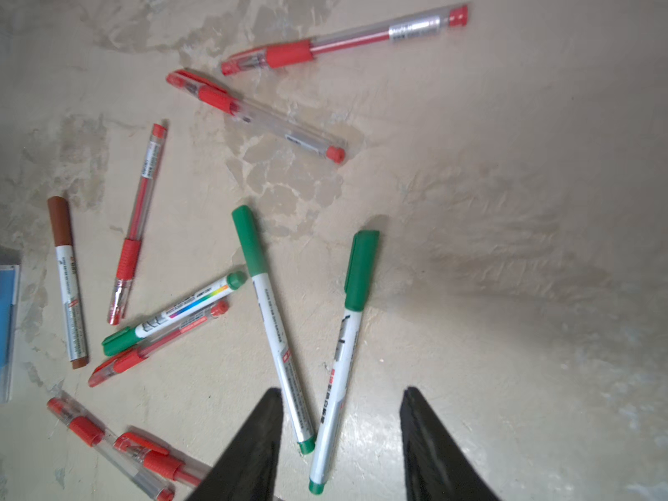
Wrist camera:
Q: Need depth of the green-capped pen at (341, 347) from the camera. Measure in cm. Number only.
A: 15.7
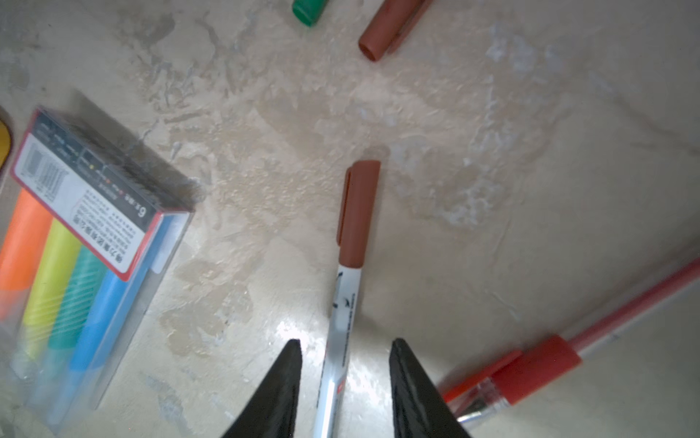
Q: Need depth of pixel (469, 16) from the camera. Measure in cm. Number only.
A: 10.0
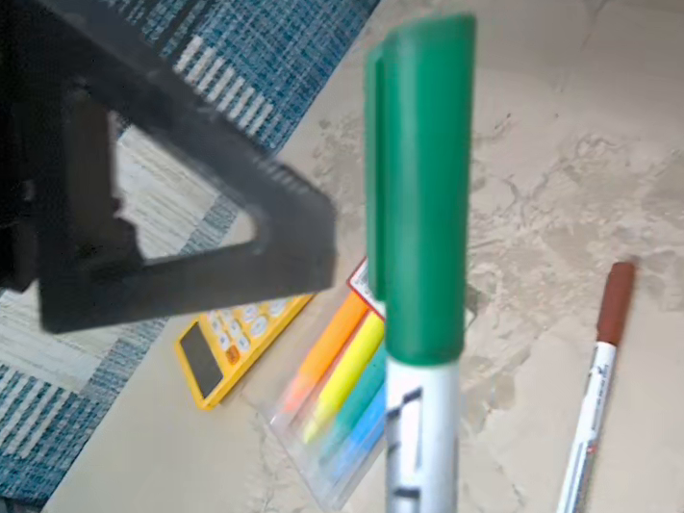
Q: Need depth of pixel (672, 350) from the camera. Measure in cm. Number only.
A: 30.4
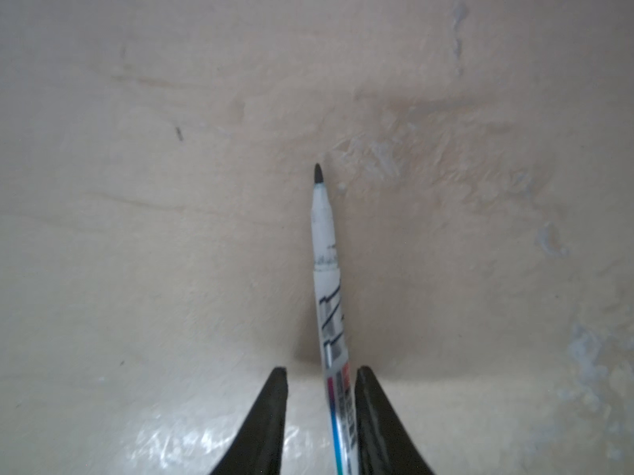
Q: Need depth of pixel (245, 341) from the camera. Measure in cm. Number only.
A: 10.9
